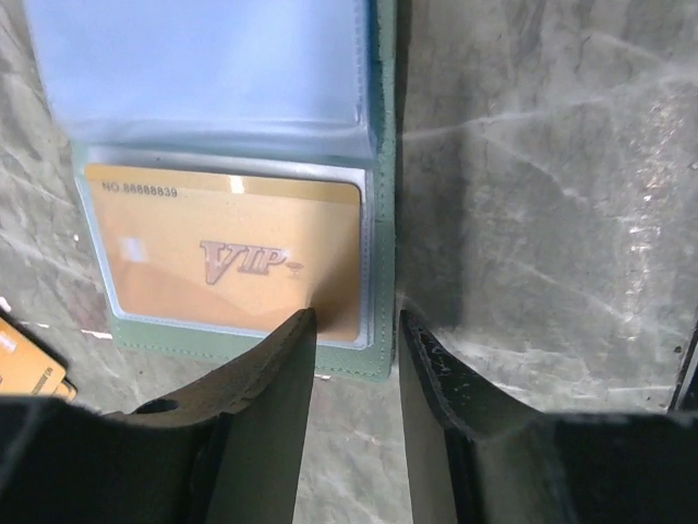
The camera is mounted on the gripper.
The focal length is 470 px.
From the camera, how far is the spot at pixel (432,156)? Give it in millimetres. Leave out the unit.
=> 126
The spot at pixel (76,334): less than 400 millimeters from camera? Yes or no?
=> Yes
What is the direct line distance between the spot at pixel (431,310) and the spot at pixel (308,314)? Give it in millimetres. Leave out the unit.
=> 39
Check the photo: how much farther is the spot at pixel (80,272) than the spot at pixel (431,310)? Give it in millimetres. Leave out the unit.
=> 37
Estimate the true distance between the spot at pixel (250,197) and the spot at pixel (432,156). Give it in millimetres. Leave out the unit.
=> 54
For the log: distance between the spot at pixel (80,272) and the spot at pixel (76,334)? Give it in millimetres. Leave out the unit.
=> 33
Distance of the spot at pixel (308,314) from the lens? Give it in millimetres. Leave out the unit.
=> 137
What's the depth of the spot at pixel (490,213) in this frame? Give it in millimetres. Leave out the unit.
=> 128
